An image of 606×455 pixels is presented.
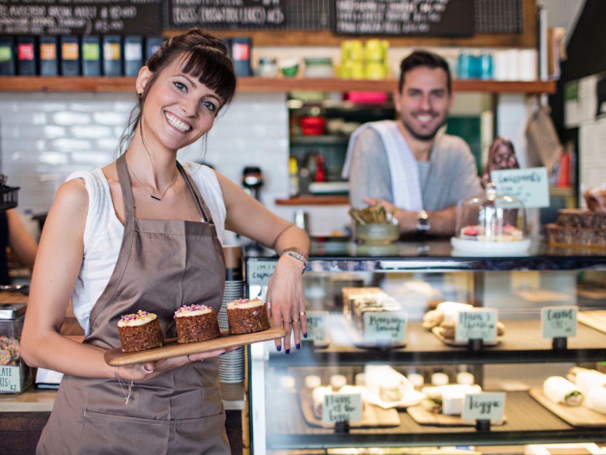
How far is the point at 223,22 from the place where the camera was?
15.1 feet

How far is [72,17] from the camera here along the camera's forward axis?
4407mm

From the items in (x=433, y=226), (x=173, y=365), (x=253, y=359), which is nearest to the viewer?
(x=173, y=365)

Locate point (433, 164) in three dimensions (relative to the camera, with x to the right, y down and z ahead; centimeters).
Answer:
(67, -32, 304)

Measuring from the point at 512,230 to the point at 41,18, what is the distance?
388 centimetres

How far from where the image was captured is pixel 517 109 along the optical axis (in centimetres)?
506

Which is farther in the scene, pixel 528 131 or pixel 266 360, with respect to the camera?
pixel 528 131

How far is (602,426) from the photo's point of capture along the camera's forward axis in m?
2.05

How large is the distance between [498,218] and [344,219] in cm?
288

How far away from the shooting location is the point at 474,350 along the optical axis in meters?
2.07

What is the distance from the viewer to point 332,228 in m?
4.97

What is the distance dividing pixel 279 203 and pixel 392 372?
9.17 feet

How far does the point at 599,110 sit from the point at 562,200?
2.80 feet

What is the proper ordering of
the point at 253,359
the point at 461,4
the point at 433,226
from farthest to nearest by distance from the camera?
the point at 461,4 > the point at 433,226 > the point at 253,359

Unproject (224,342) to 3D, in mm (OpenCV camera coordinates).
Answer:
(-172, 254, 1306)

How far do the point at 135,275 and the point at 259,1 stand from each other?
12.2 feet

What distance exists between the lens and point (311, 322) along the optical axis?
2.04 m

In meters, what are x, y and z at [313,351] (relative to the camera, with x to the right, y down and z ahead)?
(0.04, 0.43, 2.04)

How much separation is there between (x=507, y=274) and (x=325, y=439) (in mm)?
848

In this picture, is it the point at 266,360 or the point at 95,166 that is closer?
the point at 266,360

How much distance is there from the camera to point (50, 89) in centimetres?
435

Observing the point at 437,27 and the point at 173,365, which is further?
the point at 437,27

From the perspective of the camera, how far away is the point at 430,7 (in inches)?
185
